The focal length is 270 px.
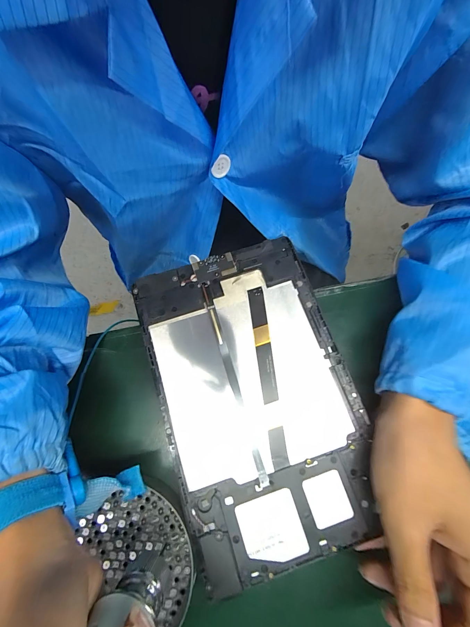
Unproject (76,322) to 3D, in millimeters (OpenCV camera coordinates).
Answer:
(-130, 7, 225)

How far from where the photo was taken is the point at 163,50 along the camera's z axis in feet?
0.544

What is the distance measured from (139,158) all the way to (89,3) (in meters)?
0.089

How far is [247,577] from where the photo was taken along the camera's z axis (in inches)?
7.33

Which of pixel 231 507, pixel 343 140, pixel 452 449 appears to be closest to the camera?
pixel 452 449

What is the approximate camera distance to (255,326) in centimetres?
23.6

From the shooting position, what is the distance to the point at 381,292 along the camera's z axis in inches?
10.78

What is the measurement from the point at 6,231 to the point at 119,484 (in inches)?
8.13

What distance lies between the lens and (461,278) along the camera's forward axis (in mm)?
214

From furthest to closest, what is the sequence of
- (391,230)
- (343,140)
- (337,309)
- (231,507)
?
(391,230)
(337,309)
(343,140)
(231,507)

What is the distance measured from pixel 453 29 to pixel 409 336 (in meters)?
0.200

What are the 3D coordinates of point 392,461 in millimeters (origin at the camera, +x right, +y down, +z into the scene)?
(101, 95, 176)

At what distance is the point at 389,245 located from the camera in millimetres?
1103

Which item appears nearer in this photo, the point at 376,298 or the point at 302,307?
the point at 302,307

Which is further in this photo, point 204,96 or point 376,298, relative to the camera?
point 376,298

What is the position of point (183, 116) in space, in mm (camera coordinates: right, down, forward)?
(-37, -141, 195)

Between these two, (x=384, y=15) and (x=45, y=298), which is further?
(x=45, y=298)

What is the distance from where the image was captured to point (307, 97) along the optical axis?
19.9 centimetres

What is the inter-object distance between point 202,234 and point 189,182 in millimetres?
69

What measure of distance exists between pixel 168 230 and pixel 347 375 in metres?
0.237

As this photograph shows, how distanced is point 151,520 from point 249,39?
32.8 centimetres

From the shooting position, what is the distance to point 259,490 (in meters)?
0.200

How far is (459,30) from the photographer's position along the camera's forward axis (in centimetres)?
17.4
